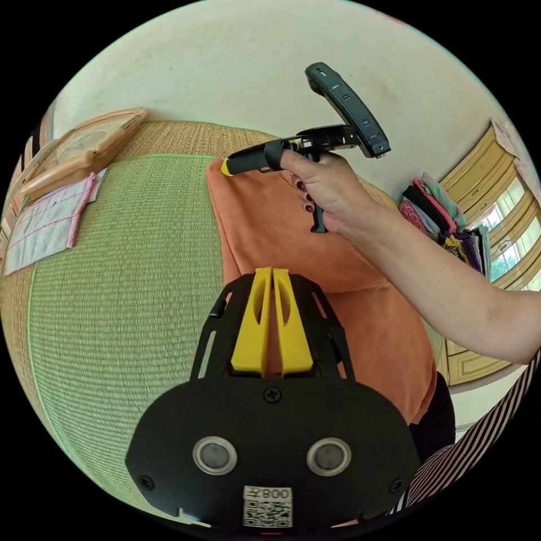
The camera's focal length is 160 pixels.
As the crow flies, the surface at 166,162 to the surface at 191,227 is 0.21 m.
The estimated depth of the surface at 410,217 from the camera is 0.87 m.
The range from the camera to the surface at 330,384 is 0.05 m.
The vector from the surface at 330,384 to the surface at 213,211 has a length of 0.28 m.
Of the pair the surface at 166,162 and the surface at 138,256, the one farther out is the surface at 166,162.
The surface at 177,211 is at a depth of 0.22 m.
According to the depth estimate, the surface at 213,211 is 0.25 m from the camera.
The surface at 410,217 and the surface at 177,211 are 1.39 m apart.
